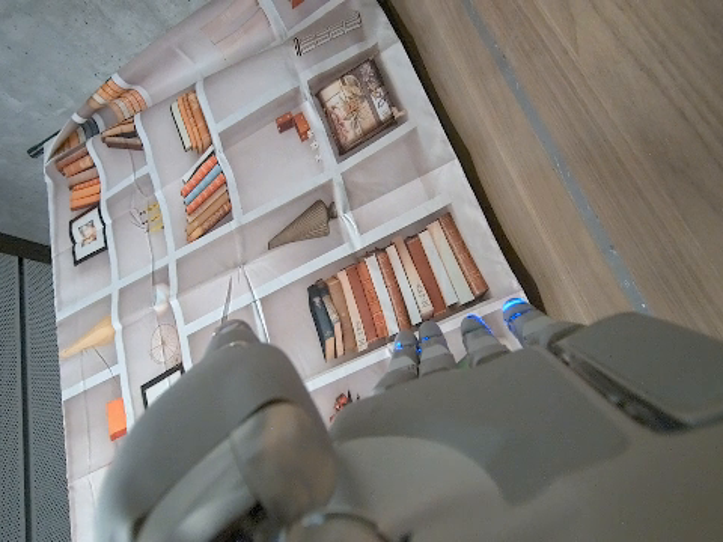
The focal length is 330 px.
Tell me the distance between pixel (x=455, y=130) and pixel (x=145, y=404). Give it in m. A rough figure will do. 0.69
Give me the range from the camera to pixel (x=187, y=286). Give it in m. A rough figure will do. 0.61
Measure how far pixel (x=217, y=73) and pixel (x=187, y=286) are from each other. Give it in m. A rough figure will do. 0.43
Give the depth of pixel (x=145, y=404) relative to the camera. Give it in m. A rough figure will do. 0.58
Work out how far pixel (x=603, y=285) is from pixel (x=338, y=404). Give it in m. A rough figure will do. 0.36
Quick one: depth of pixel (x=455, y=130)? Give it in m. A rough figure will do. 0.55
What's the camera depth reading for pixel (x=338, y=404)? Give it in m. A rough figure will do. 0.49
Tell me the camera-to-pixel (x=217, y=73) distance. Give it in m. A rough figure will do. 0.72
